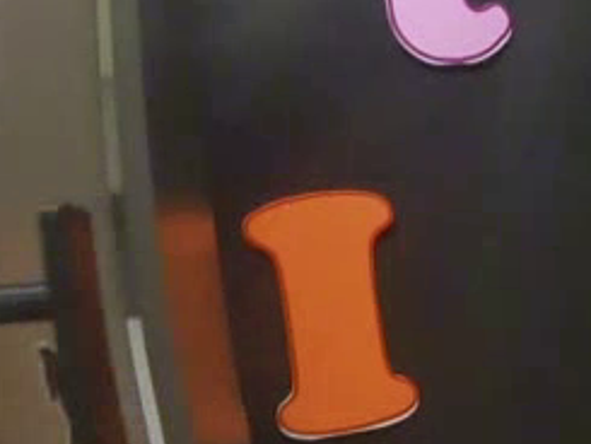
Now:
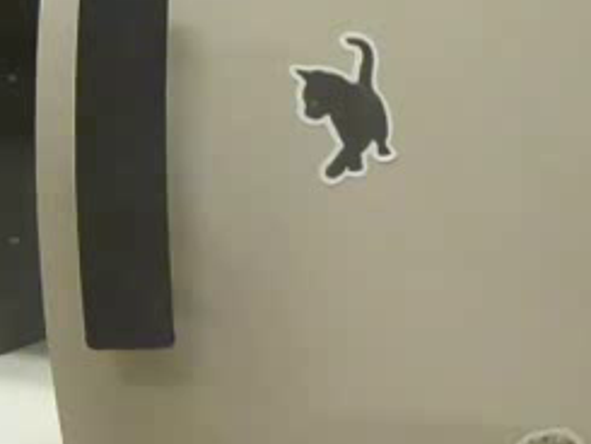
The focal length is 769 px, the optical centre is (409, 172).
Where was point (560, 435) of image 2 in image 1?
out of view
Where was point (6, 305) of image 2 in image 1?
out of view
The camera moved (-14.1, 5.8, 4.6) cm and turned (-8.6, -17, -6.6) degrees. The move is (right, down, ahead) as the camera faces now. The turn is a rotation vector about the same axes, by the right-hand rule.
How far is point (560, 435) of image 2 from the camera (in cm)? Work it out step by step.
In image 1: out of view, so can't triangulate
Depth by eye ≈ 31.7 cm
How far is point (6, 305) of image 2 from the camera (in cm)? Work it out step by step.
In image 1: out of view, so can't triangulate
Depth by eye ≈ 64.7 cm
